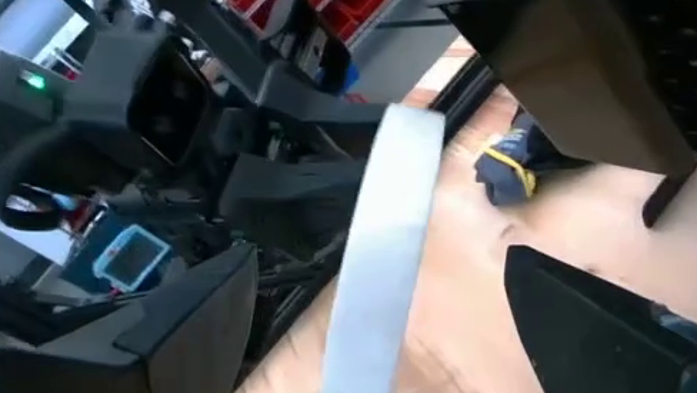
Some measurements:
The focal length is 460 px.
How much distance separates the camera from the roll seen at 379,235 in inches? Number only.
4.8

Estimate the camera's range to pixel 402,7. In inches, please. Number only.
136.8

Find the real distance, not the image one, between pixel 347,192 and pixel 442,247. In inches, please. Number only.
13.5

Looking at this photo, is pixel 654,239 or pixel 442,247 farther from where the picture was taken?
pixel 442,247

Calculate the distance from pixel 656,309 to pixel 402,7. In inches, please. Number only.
146.3

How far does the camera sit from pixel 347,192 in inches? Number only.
7.0

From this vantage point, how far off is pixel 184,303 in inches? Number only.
2.8

